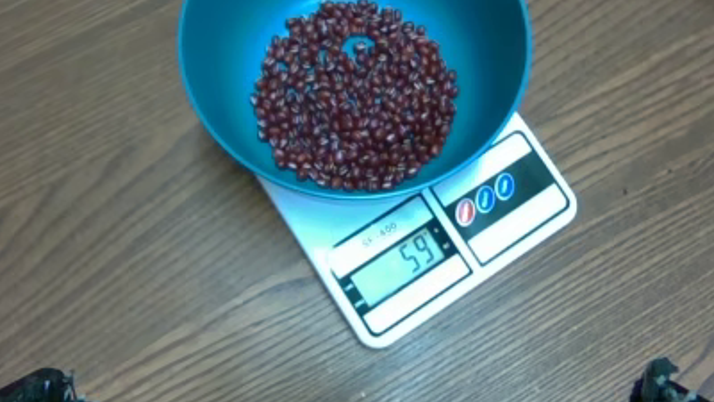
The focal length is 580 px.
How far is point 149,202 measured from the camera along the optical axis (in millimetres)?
356

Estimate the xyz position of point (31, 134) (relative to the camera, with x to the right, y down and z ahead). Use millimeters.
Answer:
(-208, -42, 368)

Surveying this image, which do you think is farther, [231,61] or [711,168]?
[711,168]

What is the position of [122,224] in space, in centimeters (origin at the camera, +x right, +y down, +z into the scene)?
(-14.3, 1.4, 35.2)

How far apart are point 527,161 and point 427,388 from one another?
0.144 metres

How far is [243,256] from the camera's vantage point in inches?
13.66

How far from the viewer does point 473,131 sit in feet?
1.008

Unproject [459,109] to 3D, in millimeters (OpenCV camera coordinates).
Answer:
(58, -51, 328)

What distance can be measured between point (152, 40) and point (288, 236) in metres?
0.166

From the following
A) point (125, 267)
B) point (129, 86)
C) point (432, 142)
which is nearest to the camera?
point (432, 142)

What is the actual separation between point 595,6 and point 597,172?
0.123m

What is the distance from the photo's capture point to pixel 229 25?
314mm

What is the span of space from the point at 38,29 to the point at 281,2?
7.07 inches

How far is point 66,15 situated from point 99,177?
0.405ft

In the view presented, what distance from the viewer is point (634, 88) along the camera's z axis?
0.381 metres

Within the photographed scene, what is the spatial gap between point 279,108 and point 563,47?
0.201 m

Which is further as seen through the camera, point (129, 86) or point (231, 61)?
point (129, 86)

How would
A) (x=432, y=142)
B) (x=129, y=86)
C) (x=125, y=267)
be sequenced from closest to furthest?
(x=432, y=142) < (x=125, y=267) < (x=129, y=86)

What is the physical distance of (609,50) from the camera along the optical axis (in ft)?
1.275

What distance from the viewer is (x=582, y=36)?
0.392 m

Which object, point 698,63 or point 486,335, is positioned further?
point 698,63

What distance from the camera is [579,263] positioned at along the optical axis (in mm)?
348

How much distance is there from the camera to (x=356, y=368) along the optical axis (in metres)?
0.329
